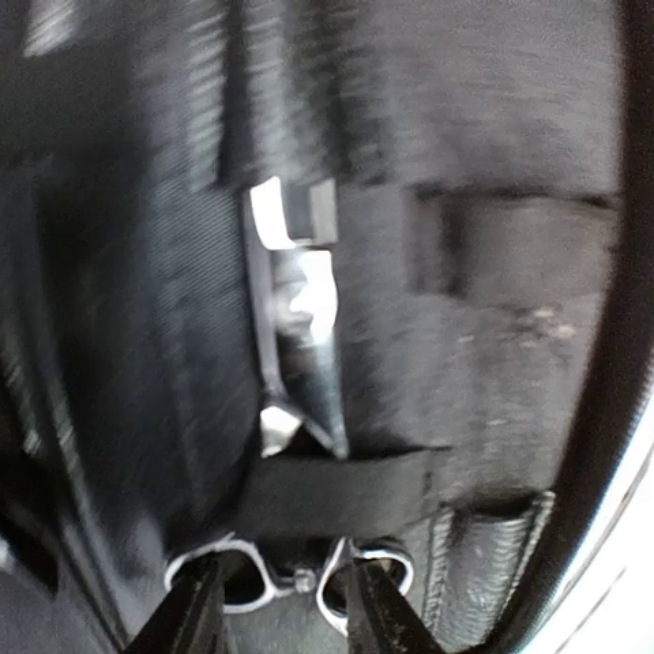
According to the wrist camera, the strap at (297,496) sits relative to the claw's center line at 24 mm up.
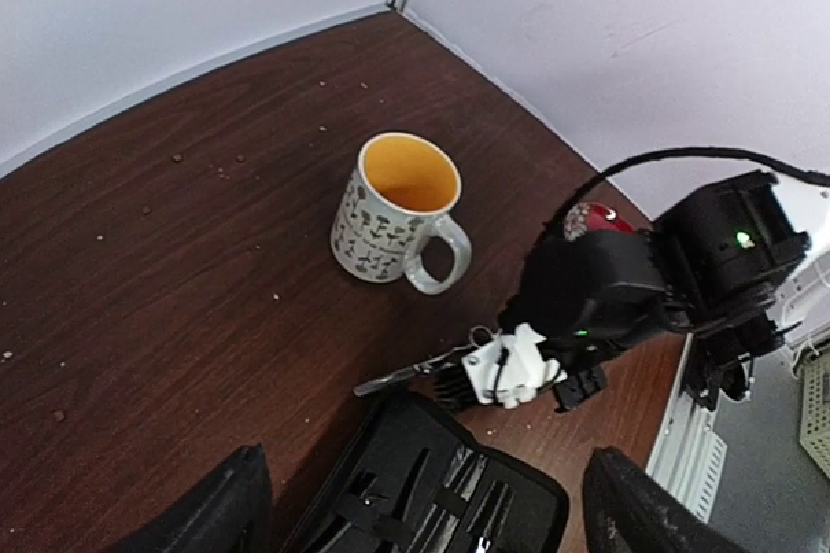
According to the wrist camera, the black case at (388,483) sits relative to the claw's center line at 218 mm down.
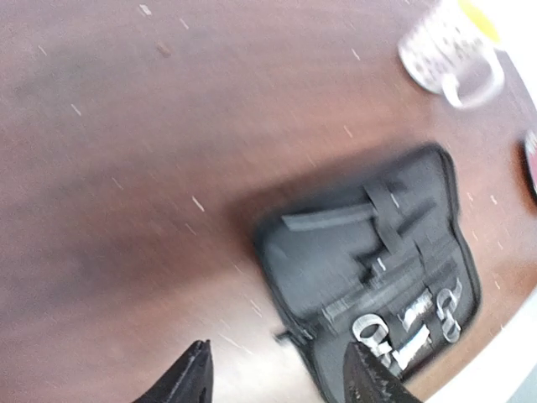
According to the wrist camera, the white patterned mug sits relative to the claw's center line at 165 mm up.
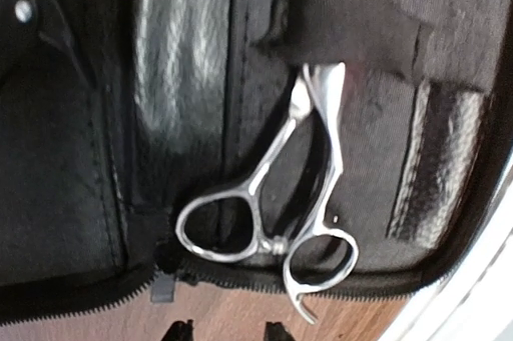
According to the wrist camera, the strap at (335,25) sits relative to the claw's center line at 86 mm up.
